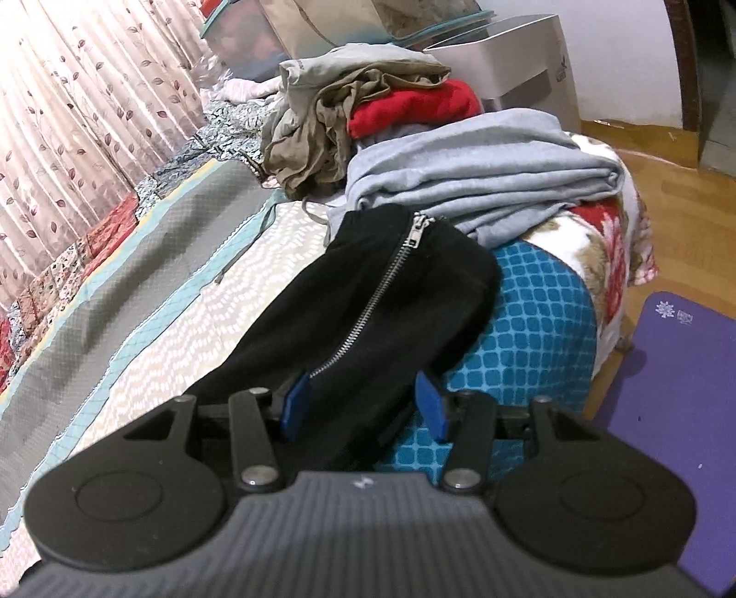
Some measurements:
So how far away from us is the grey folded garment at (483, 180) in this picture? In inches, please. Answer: 10.1 in
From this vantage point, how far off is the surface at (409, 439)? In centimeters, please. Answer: 19.7 cm
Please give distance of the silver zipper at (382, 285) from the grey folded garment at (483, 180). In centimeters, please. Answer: 12.2 cm
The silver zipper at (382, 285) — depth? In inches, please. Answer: 9.4 in
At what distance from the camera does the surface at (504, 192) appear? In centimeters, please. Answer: 25.3 cm
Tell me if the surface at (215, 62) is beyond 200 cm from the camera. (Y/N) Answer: N
